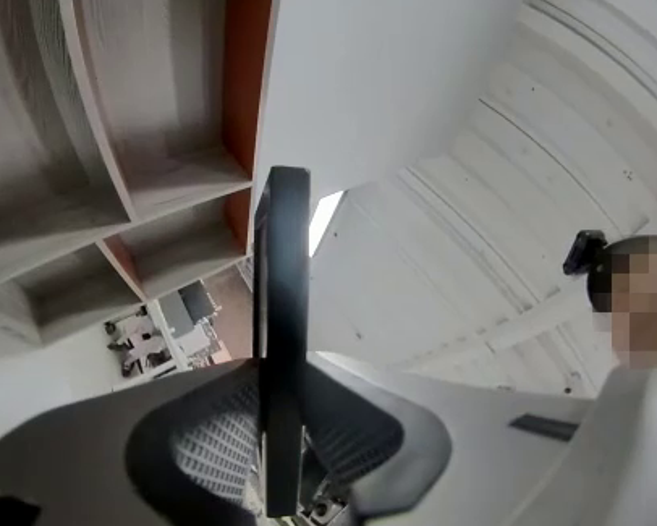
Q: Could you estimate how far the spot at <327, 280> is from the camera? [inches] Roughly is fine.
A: 141in
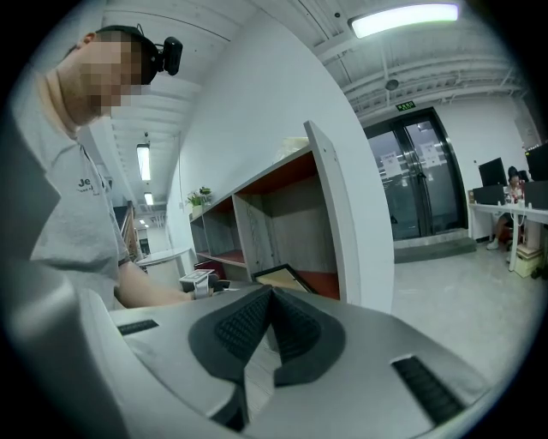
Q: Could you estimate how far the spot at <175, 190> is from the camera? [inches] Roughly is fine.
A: 72in
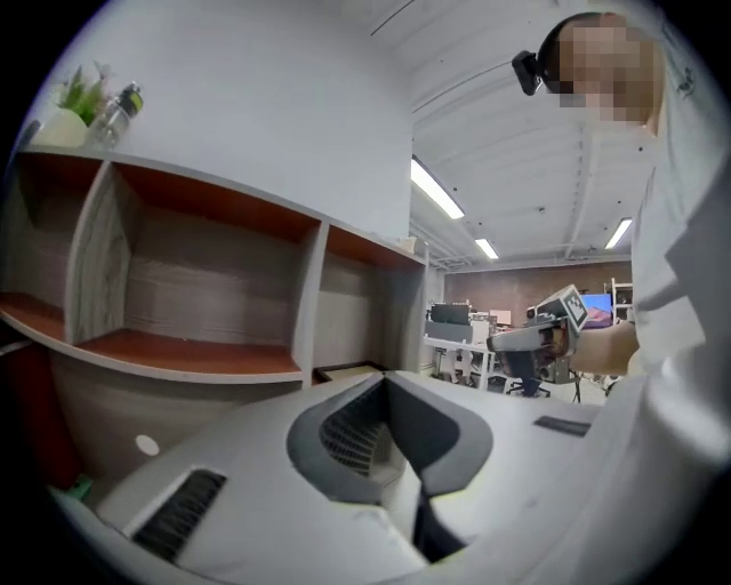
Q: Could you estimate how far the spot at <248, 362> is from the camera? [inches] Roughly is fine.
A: 7in
